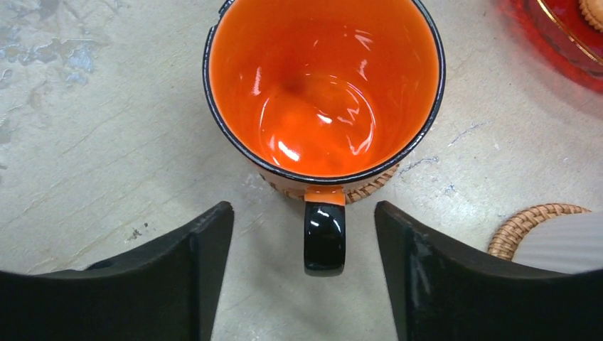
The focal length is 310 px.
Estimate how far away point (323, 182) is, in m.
0.108
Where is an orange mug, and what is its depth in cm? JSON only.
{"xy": [325, 69], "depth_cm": 17.4}
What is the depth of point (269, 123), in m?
0.175
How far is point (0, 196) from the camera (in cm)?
19.1
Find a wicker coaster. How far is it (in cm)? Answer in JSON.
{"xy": [515, 227], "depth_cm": 18.6}
